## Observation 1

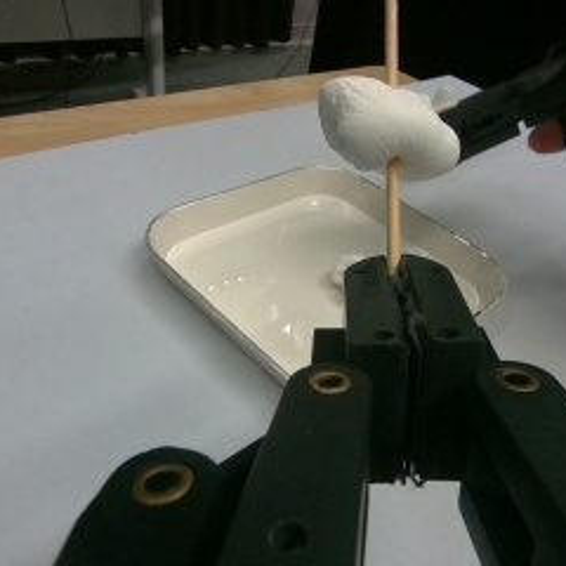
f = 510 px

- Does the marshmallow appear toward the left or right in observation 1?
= right
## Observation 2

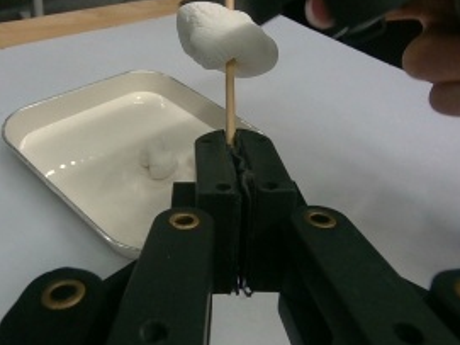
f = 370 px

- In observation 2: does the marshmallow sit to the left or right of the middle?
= left
